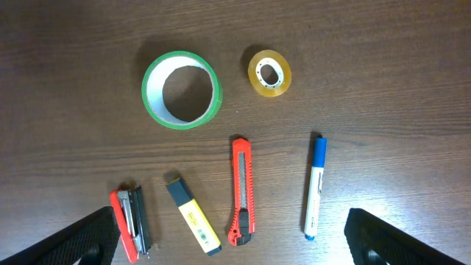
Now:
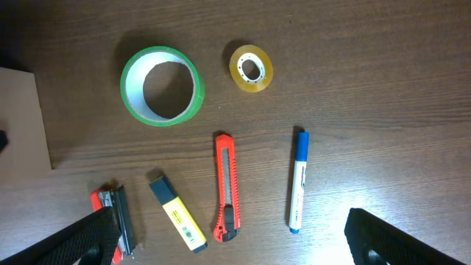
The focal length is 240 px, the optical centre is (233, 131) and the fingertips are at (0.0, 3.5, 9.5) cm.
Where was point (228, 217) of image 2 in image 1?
[243, 221]
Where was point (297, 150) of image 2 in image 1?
[314, 156]
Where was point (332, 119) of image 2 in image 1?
[350, 125]
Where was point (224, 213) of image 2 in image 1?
[238, 216]
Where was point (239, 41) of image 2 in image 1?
[258, 46]
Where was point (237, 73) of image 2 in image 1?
[255, 78]
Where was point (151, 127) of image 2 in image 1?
[169, 130]
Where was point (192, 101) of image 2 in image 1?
[211, 105]
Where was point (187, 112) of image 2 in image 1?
[205, 116]
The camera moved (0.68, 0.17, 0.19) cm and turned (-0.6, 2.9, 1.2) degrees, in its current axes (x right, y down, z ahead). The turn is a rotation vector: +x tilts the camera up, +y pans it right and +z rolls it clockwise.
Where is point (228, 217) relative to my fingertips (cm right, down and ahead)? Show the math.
Match in image 1: (243, 221)
Lens distortion: small
Corrected for the turn = (243, 221) rotated by (0.6, -2.9, -1.2) degrees = (233, 218)
Parallax in x = 233 − 228 = 5 px, too small to triangulate
Depth ≈ 32.2 cm
Right of the camera = (x − centre x) × depth ÷ focal length = (228 − 233) × 32.2 ÷ 240 = -0.7 cm
Down from the camera = (y − centre y) × depth ÷ focal length = (217 − 131) × 32.2 ÷ 240 = 11.5 cm
From the fingertips = (right, down, depth) − fingertips = (-0.7, 11.5, 32.2) − (0.0, 3.5, 9.5) = (-0.7, 8.0, 22.7) cm
Would the fingertips close on that exact spot? no
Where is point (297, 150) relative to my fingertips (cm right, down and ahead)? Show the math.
Match in image 1: (314, 156)
Lens distortion: small
Corrected for the turn = (314, 156) rotated by (0.6, -2.9, -1.2) degrees = (301, 152)
Parallax in x = 301 − 297 = 4 px, too small to triangulate
Depth ≈ 31.5 cm
Right of the camera = (x − centre x) × depth ÷ focal length = (297 − 233) × 31.5 ÷ 240 = 8.4 cm
Down from the camera = (y − centre y) × depth ÷ focal length = (150 − 131) × 31.5 ÷ 240 = 2.5 cm
From the fingertips = (right, down, depth) − fingertips = (8.4, 2.5, 31.5) − (0.0, 3.5, 9.5) = (8.4, -1.0, 22.0) cm
Would the fingertips close on that exact spot? no
